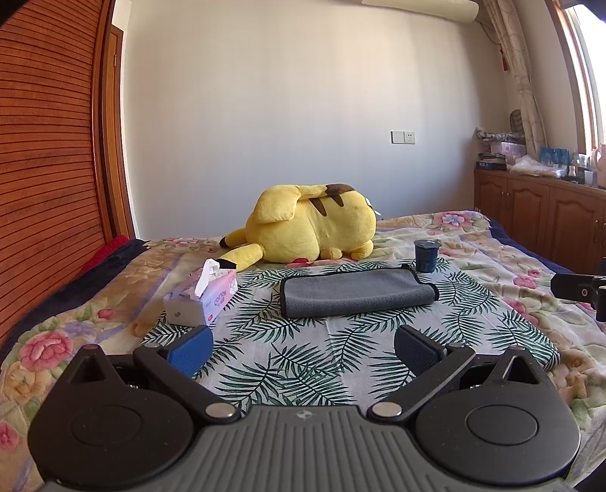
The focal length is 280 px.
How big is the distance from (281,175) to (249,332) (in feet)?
4.782

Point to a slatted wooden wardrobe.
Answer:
(46, 151)

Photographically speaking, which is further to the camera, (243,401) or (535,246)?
(535,246)

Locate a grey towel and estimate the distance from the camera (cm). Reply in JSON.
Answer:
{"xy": [356, 293], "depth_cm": 53.5}

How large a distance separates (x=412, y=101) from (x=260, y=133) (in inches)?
41.04

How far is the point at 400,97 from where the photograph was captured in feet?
5.143

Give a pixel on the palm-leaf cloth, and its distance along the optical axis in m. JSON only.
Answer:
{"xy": [295, 360], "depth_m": 0.378}

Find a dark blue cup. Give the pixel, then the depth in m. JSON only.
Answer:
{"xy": [426, 256], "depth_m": 0.618}

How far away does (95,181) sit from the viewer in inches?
28.73

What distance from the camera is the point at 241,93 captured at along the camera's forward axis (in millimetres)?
1530

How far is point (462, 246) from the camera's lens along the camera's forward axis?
0.838 metres

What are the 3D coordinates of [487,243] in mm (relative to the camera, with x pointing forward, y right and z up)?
(855, 649, 68)

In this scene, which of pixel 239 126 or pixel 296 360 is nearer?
pixel 296 360

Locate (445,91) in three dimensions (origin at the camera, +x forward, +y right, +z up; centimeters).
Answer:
(154.3, 98.8, 120.7)

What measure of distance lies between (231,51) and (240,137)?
2.080 feet

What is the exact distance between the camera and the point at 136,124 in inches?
60.44

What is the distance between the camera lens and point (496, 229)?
0.955 meters

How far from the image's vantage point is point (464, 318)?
16.97 inches

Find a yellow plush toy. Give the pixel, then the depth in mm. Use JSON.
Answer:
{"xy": [311, 229], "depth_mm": 791}

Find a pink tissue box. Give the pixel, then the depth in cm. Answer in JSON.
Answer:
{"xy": [203, 299], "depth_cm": 45.2}

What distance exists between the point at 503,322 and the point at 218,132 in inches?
70.08

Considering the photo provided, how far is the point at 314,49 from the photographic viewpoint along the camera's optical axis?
1.442 meters

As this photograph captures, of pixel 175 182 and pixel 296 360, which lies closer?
pixel 296 360
